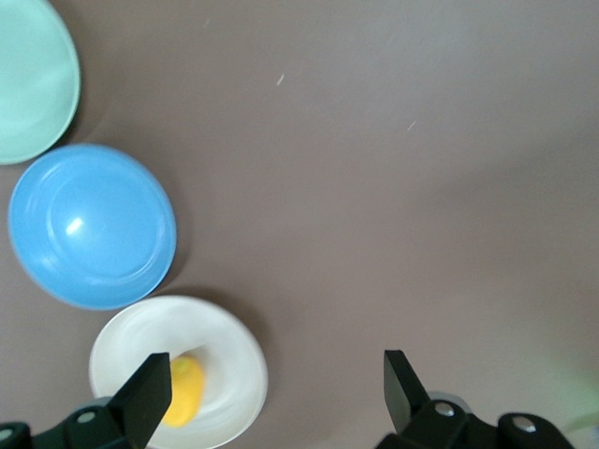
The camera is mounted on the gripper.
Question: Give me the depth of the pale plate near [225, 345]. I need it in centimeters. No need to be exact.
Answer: About 47 cm

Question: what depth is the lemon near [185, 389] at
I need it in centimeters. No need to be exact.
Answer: About 44 cm

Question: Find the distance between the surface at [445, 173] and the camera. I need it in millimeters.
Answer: About 424 mm

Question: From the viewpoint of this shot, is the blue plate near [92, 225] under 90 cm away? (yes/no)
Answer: Yes

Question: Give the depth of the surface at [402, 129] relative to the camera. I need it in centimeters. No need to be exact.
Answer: About 42 cm

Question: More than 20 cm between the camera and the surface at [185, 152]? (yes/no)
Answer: Yes

